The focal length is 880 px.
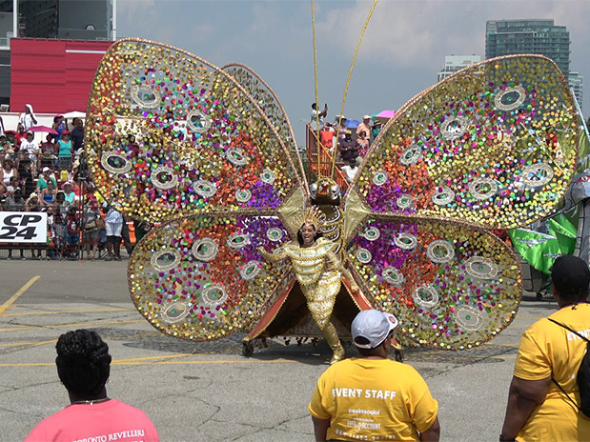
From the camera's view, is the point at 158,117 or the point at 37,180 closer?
the point at 158,117

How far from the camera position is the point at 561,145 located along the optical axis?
882 cm

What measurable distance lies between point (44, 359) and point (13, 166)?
13111 mm

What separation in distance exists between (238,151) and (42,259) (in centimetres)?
1092

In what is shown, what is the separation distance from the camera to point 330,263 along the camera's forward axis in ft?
27.6

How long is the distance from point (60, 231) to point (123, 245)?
289 centimetres

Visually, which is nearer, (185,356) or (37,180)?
(185,356)

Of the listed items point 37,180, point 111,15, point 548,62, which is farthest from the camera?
point 111,15

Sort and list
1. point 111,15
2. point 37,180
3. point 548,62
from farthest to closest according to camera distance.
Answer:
point 111,15 → point 37,180 → point 548,62

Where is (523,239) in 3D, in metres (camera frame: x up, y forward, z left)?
(-0.29, 13.58, -3.55)

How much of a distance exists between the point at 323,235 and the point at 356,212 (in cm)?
48

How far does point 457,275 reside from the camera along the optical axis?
28.9 feet

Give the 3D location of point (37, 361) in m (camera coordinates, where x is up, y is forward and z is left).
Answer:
(-1.37, 8.55, 2.51)

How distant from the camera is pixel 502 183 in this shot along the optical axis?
8856 mm

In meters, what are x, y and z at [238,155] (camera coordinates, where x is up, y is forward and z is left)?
(0.68, 9.09, 0.58)

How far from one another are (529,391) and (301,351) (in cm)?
556

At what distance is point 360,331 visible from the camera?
3734 mm

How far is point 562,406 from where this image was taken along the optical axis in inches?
151

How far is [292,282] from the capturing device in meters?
8.57

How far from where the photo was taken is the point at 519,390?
3883 millimetres

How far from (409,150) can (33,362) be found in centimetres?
427

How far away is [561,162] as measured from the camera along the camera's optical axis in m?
8.81
